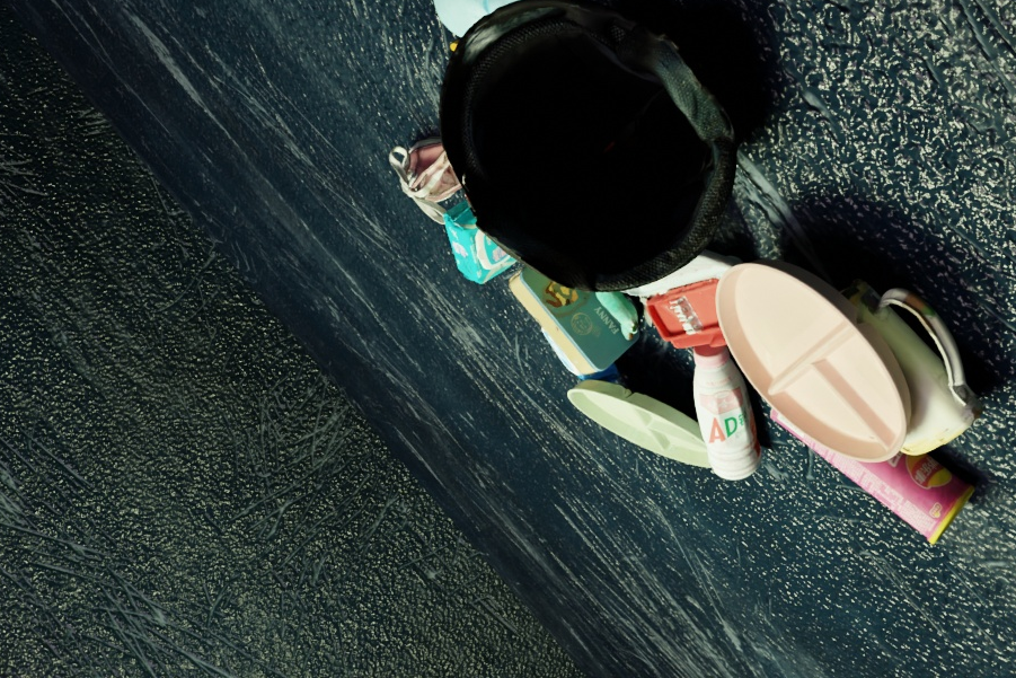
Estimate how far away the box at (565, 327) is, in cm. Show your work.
Opposite edges: (521, 265), (611, 366)
Physical size parallel to the image plane: about 17.7 cm
Apparent size = sqrt((611 - 521)^2 + (366 - 265)^2) = 135 px
Focal length: about 1030 px
Depth = focal length * physical size / apparent size = 1030 * 17.7 / 135 = 135.0 cm
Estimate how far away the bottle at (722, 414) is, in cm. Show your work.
Opposite edges: (712, 348), (737, 480)
Physical size parallel to the image plane: about 16.2 cm
Apparent size = sqrt((737 - 712)^2 + (480 - 348)^2) = 134 px
Depth = focal length * physical size / apparent size = 1030 * 16.2 / 134 = 124.5 cm
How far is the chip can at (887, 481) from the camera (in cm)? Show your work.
Opposite edges: (772, 409), (938, 539)
Physical size parallel to the image plane: about 21.8 cm
Apparent size = sqrt((938 - 772)^2 + (539 - 409)^2) = 211 px
Depth = focal length * physical size / apparent size = 1030 * 21.8 / 211 = 106.4 cm
